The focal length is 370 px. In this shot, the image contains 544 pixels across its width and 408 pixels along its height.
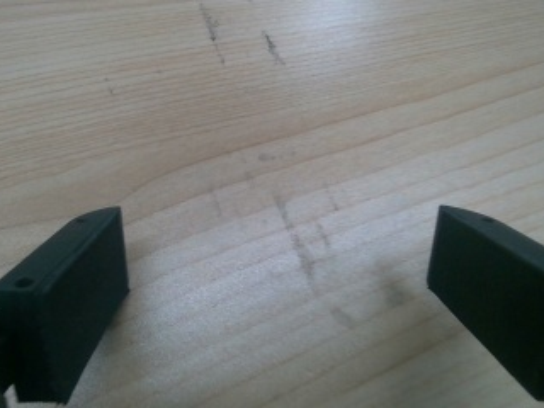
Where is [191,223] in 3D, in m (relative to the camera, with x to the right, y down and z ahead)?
(-0.028, 0.007, 0.126)

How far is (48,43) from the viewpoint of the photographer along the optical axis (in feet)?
0.459

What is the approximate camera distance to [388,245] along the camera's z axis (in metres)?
0.136

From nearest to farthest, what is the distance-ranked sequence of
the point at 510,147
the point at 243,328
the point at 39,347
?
the point at 39,347 < the point at 243,328 < the point at 510,147

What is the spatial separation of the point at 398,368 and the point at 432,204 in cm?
6.1

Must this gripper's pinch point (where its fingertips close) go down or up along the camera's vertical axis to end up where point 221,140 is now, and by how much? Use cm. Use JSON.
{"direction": "up", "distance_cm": 3.2}

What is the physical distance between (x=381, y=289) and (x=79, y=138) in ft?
0.395

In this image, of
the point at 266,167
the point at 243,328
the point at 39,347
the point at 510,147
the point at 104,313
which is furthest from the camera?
the point at 510,147

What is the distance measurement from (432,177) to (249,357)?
3.83 inches

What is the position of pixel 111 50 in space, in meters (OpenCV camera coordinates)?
(-0.066, -0.063, 0.145)

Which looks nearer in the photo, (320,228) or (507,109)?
(320,228)

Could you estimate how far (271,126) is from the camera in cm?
14.6

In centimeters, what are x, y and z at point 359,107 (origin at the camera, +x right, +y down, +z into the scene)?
(3.6, -4.0, 15.7)

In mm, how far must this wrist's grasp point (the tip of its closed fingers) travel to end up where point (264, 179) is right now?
29

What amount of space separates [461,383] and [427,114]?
0.103 metres

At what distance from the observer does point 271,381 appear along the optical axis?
0.112 meters

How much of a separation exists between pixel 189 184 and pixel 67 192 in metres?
0.042

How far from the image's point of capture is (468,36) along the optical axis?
7.24 inches

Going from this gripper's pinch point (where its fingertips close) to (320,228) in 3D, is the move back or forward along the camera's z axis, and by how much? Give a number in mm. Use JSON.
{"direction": "forward", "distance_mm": 20}

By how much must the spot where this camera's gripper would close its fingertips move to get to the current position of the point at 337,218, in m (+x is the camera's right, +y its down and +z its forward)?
(0.024, -0.002, 0.023)

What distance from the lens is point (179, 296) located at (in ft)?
0.383

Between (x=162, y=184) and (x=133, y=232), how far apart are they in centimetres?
2.0

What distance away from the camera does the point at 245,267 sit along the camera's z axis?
0.407 ft

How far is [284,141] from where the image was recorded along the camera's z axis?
0.475 feet

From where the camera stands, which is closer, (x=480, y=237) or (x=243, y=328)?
(x=480, y=237)

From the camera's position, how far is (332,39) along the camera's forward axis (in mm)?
169

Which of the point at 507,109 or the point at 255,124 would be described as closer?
the point at 255,124
